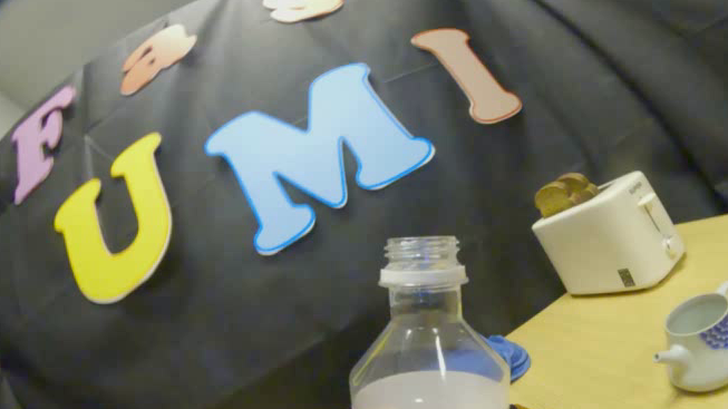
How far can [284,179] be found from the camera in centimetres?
67.4

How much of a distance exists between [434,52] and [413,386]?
2.808 ft

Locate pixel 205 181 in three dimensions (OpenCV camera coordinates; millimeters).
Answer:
(-326, -64, 683)

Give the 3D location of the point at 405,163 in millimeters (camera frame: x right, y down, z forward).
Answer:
(77, -91, 679)

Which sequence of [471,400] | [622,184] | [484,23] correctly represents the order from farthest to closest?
[484,23] → [622,184] → [471,400]

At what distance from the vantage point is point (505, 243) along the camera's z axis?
63.1cm

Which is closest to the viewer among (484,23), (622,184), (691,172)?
(622,184)

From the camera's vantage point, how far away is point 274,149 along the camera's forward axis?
695 mm

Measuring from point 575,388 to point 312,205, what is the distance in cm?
54.1

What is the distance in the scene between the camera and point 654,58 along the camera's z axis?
0.517 meters

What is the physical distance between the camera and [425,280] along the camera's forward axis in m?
0.121

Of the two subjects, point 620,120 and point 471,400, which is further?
point 620,120

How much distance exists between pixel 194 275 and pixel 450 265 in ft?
2.053

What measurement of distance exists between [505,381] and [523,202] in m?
0.619

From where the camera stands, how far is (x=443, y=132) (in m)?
0.708

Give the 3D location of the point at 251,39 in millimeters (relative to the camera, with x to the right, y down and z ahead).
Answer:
(-309, -499, 815)

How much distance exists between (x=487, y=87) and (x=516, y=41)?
25.2 centimetres

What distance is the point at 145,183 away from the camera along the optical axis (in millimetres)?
689

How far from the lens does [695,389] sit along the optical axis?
14.8 centimetres

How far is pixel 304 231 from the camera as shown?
641mm

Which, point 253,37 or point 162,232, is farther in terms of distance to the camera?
point 253,37

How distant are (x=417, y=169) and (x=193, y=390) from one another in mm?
661
